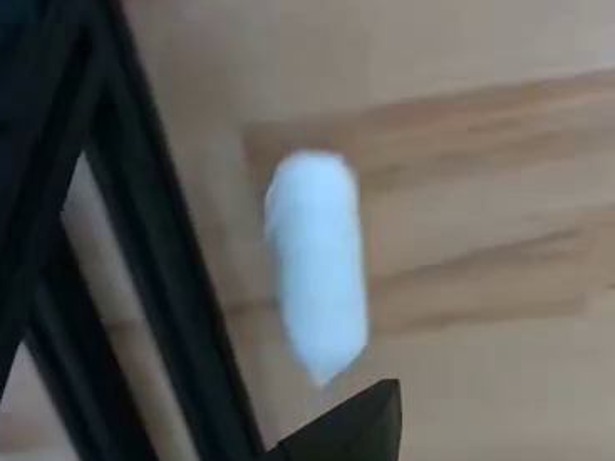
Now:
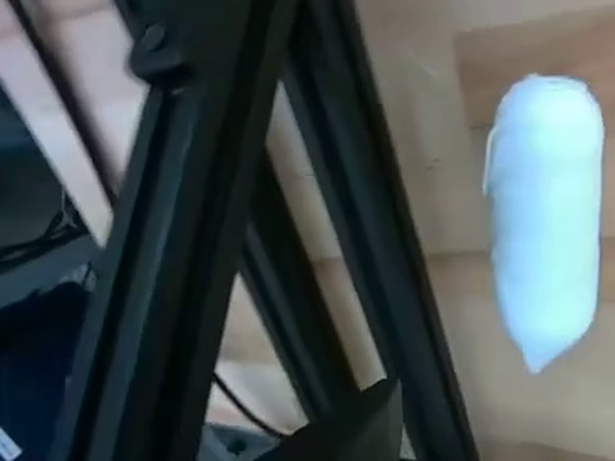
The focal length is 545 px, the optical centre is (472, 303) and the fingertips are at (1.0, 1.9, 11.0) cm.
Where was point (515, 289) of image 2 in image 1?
[297, 315]
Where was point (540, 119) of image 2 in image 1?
[305, 179]
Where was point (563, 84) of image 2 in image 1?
[321, 155]
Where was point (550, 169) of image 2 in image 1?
[315, 215]
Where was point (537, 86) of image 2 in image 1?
[301, 156]
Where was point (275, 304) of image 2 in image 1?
[66, 370]
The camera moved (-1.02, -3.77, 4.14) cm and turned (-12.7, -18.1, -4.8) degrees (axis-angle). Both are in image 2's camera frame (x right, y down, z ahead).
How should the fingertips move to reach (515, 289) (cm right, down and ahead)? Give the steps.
Match in image 1: (297, 315)
Lens distortion: small
With the camera's turn undone = (297, 315) rotated by (12.7, 18.1, 4.8) degrees = (478, 187)
Shift in y = 187 - 289 = -102 px
Pixels from centre = 187 - 303 = -116 px
Depth = (focal length * move down - pixels from centre * move ahead) / shift = (545 * (-3.77) - (-116) * 4.14) / (-102) = (-2054.65 - (-480.24)) / (-102) = -1574.41 / (-102) = 15.4 cm
Right of the camera = (x - centre x) * depth / focal length = (515 - 472) * 15.4 / 545 = 1.2 cm
Down from the camera = (y - centre y) * depth / focal length = (289 - 303) * 15.4 / 545 = -0.4 cm
Offset = (right, down, depth) - fingertips = (1.2, -0.4, 15.4) - (1.0, 1.9, 11.0) = (0.2, -2.3, 4.4) cm
Is that point where the fingertips would close? no
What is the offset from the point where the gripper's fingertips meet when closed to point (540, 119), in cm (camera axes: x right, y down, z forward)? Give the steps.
Match in image 1: (305, 179)
Lens distortion: small
With the camera's turn undone = (305, 179) rotated by (12.7, 18.1, 4.8) degrees = (493, 44)
Shift in y = 44 - 119 = -75 px
Pixels from centre = 44 - 303 = -259 px
Depth = (focal length * move down - pixels from centre * move ahead) / shift = (545 * (-3.77) - (-259) * 4.14) / (-75) = (-2054.65 - (-1072.26)) / (-75) = -982.39 / (-75) = 13.1 cm
Right of the camera = (x - centre x) * depth / focal length = (540 - 472) * 13.1 / 545 = 1.6 cm
Down from the camera = (y - centre y) * depth / focal length = (119 - 303) * 13.1 / 545 = -4.4 cm
Offset = (right, down, depth) - fingertips = (1.6, -4.4, 13.1) - (1.0, 1.9, 11.0) = (0.6, -6.3, 2.1) cm
Is that point where the fingertips would close? no
